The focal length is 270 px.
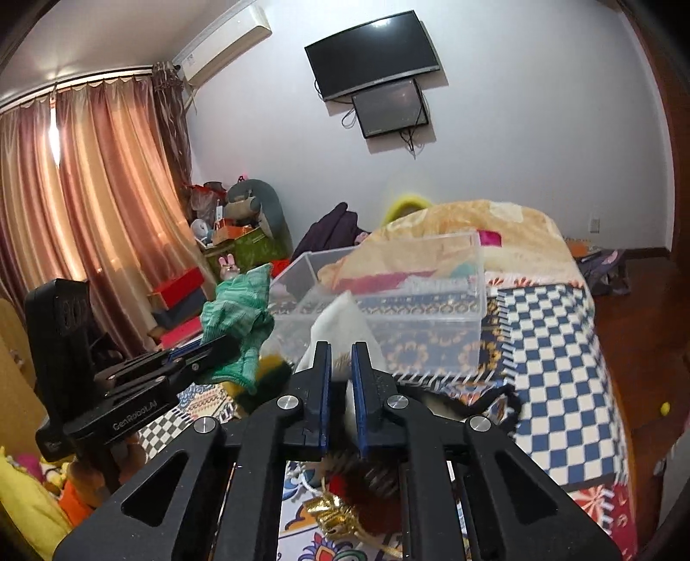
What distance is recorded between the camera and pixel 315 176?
5.554 feet

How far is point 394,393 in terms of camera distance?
0.087 metres

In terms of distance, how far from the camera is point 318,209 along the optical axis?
1.808m

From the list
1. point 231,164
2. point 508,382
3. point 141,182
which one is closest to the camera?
point 508,382

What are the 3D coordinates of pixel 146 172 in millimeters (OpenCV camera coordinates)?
(-1414, -841, 1470)

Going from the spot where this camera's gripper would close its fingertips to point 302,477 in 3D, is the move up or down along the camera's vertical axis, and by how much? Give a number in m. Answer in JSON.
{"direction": "down", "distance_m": 0.115}

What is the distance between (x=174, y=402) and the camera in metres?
0.126

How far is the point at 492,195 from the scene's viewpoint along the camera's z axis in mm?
1314

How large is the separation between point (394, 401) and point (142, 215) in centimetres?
205.8

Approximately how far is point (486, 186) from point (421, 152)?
430mm

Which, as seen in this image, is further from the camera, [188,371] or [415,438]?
[188,371]

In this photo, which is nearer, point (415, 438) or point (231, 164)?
point (415, 438)

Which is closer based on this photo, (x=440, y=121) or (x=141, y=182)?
(x=440, y=121)

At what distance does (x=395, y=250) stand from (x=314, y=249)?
2.227ft

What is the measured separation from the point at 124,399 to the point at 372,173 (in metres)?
1.666

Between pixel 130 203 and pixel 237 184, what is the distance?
0.856 metres

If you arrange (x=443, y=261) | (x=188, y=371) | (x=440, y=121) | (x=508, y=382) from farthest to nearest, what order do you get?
(x=440, y=121), (x=443, y=261), (x=508, y=382), (x=188, y=371)

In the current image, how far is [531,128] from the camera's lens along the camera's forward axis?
3.293ft

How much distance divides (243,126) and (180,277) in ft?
4.215

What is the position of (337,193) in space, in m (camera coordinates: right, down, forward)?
(0.003, -0.618, 1.697)

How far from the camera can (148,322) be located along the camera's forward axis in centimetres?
143.3

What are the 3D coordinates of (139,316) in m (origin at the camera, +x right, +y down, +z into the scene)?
(-1.303, 0.200, 1.399)

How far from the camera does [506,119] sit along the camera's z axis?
1.046 m

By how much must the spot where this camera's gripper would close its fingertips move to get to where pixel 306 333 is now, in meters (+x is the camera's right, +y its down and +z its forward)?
(-0.031, 0.009, 0.129)

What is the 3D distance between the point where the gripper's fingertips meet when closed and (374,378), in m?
0.036

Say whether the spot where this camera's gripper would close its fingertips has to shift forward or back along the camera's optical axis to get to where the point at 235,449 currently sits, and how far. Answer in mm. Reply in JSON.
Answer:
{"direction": "back", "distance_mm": 65}

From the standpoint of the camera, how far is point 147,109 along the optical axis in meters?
1.407
